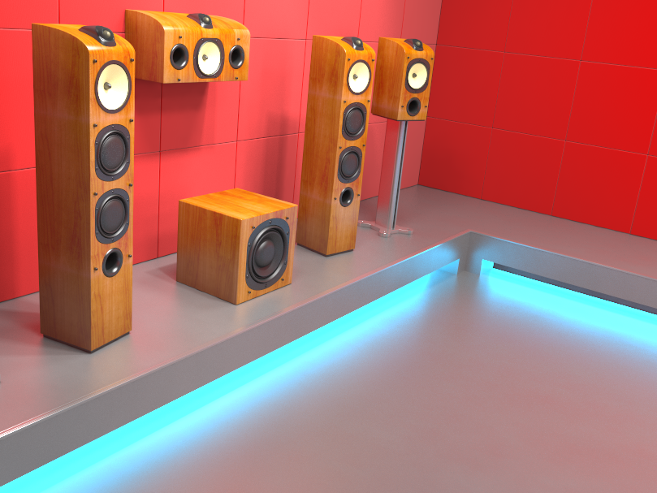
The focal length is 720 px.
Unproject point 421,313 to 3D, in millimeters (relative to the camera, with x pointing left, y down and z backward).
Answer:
(-470, 335, -3639)

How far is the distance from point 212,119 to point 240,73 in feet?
1.13

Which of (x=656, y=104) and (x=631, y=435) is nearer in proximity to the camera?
(x=631, y=435)

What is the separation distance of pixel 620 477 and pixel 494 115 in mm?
2917

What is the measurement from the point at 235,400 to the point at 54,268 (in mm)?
811

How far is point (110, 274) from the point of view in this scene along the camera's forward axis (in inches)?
93.7

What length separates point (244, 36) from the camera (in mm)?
3077

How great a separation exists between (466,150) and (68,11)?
3.07 metres

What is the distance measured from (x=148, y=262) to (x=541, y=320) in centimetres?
197

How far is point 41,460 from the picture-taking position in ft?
6.70

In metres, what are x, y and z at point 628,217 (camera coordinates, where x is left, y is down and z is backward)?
(-1.85, -0.18, -4.48)

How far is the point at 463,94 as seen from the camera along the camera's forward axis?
494 cm

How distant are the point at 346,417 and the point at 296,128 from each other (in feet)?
5.97

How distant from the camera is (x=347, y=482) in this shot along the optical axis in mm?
2277

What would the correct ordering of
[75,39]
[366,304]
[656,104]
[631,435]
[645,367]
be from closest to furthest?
[75,39] < [631,435] < [645,367] < [366,304] < [656,104]

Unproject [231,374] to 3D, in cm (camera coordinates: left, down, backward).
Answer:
(39, 51, -286)

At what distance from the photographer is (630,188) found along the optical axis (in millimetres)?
4440

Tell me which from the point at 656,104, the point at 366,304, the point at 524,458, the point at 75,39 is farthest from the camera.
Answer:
the point at 656,104

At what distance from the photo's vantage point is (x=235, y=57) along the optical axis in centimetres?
312

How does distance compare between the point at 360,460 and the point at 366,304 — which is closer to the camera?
the point at 360,460

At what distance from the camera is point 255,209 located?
2.93 metres

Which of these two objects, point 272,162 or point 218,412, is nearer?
point 218,412

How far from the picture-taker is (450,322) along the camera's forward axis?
11.7 ft
